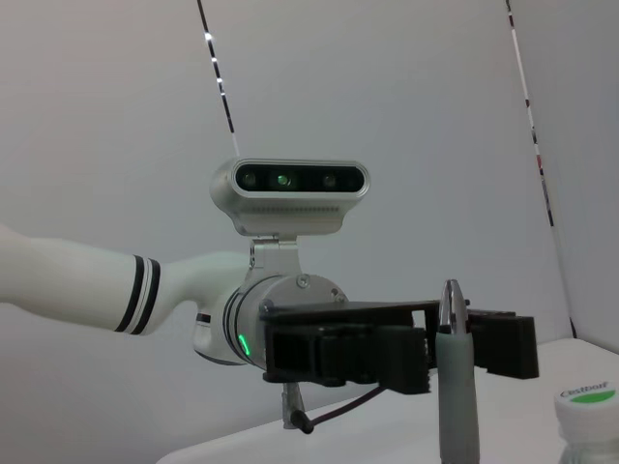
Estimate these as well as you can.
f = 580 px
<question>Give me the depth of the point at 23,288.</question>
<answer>The estimated depth of the point at 23,288 from the camera is 0.454 meters.</answer>
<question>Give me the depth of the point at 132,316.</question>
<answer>The estimated depth of the point at 132,316 from the camera is 0.488 meters.</answer>
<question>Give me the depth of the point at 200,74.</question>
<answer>The estimated depth of the point at 200,74 from the camera is 0.758 meters.</answer>
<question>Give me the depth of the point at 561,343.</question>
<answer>The estimated depth of the point at 561,343 from the camera is 0.816 meters.</answer>
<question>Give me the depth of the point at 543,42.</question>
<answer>The estimated depth of the point at 543,42 from the camera is 0.752 meters.</answer>
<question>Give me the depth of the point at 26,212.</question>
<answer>The estimated depth of the point at 26,212 from the camera is 0.731 meters.</answer>
